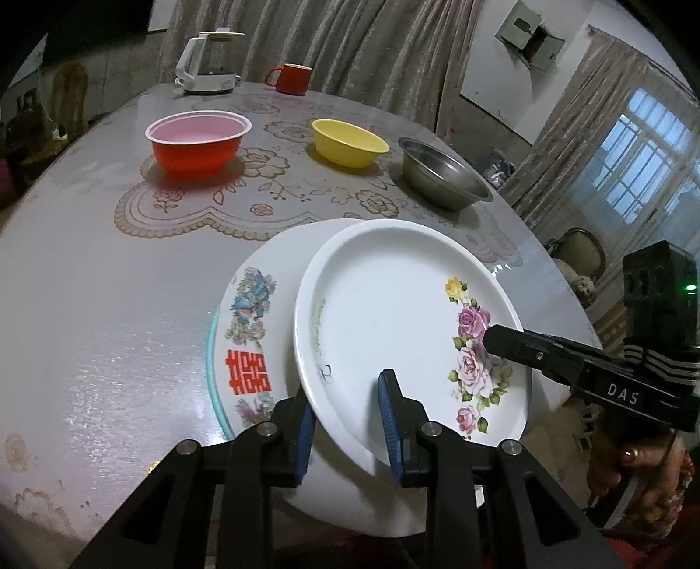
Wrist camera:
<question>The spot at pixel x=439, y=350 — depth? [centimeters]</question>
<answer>15.3 centimeters</answer>
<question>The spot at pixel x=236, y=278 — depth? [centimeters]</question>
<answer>13.0 centimeters</answer>
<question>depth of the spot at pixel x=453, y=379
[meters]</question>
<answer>0.147 meters</answer>
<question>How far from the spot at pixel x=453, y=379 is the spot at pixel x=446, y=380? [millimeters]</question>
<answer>5 millimeters</answer>
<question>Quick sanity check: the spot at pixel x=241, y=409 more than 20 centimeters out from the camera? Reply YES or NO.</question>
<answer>NO</answer>
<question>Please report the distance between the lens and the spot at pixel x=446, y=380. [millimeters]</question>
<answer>145 millimeters</answer>
